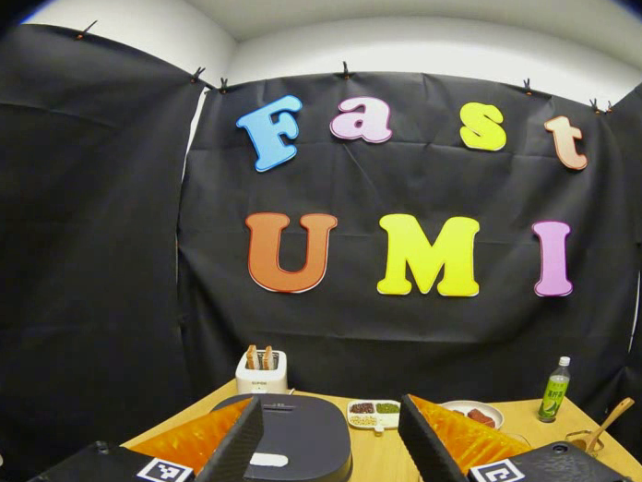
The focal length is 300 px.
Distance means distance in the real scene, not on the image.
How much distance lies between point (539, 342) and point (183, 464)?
108.7 cm

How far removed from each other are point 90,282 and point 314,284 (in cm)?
70.9

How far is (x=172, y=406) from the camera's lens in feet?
2.683

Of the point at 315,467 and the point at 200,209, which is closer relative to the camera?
the point at 315,467

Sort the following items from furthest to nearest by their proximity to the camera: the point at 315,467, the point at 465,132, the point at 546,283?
the point at 465,132 > the point at 546,283 > the point at 315,467

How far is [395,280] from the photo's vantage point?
90.7 cm

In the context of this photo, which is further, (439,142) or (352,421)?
(439,142)

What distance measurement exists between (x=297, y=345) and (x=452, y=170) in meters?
0.847

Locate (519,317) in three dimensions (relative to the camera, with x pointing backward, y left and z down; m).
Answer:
(-0.778, -0.655, 0.268)

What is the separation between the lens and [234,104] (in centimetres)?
105.4

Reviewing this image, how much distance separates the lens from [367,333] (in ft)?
2.914

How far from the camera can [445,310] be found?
2.822ft

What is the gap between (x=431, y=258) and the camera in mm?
895

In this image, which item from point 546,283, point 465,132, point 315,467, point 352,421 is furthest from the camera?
point 465,132

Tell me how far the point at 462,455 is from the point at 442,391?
973mm

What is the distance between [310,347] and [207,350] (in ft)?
1.272

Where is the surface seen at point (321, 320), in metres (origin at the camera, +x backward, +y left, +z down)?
(-0.910, 0.001, 0.289)

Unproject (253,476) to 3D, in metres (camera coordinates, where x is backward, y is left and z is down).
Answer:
(-0.205, 0.080, 0.273)

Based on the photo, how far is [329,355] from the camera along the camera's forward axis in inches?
35.03

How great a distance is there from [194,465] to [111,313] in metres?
0.886

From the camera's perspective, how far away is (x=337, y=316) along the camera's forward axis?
2.981 ft

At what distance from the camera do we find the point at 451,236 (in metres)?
0.891

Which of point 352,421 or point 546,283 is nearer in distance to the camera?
point 352,421
